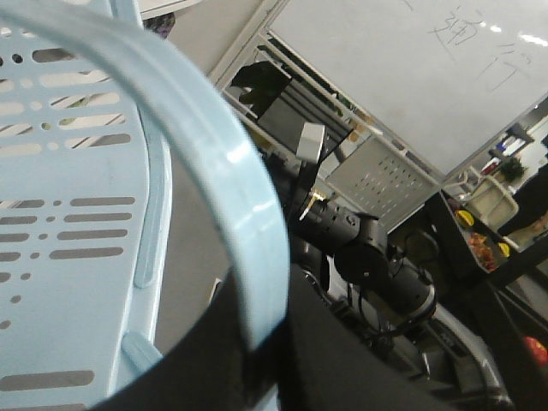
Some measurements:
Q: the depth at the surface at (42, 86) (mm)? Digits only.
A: 285
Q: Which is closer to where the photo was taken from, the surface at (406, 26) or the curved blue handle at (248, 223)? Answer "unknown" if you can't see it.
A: curved blue handle at (248, 223)
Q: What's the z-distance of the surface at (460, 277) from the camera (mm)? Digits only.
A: 1751
